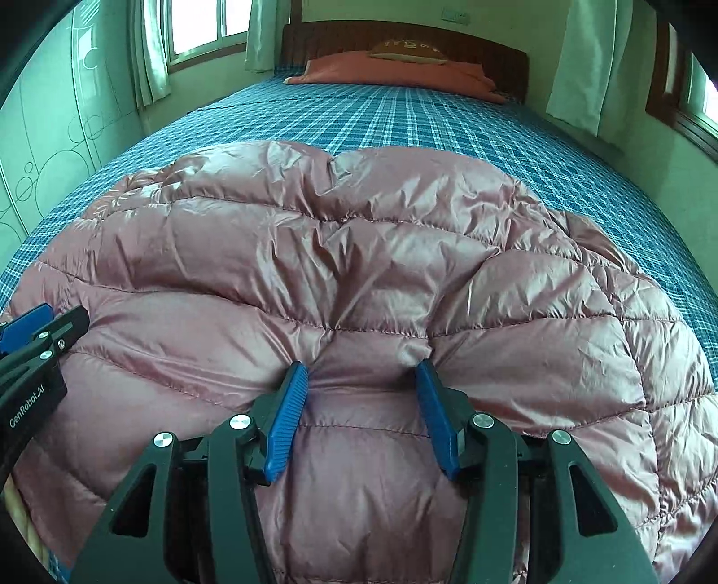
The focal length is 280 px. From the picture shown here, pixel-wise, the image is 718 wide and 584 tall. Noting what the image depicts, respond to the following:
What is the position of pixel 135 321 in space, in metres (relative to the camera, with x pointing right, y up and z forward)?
(-0.126, -0.012, 0.115)

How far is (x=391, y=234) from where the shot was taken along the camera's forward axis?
13.9 centimetres

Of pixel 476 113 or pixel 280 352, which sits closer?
pixel 280 352

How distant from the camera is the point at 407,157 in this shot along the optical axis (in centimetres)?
17.3

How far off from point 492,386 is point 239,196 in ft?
0.56

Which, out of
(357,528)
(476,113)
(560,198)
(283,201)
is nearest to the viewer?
(357,528)

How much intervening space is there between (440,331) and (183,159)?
0.24 metres

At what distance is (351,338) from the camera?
124 mm

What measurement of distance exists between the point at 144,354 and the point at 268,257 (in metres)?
0.08

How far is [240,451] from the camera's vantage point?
0.207 ft

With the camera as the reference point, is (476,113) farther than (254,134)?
Yes

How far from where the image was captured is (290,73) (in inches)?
43.21

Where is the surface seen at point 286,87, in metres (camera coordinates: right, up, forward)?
(-0.286, 0.796, 0.786)

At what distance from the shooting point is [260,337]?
120mm

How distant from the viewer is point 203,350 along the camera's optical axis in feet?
0.36

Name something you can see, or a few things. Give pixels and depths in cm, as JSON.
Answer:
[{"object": "jacket", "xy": [359, 251], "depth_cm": 13.4}, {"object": "blue plaid sheet", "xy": [448, 117], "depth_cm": 48.0}]

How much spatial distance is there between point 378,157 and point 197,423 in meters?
0.19

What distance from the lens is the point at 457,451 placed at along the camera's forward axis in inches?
2.64
